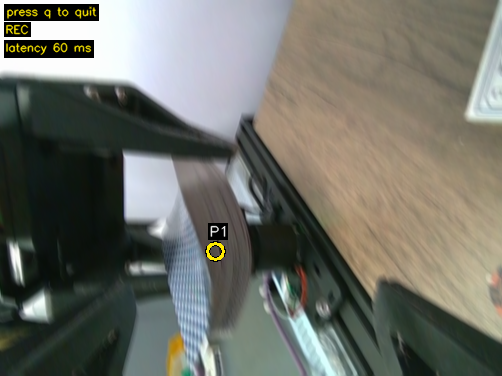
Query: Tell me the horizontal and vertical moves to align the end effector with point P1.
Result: 0.012 m left, 0.012 m up
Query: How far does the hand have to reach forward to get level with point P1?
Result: 0.008 m
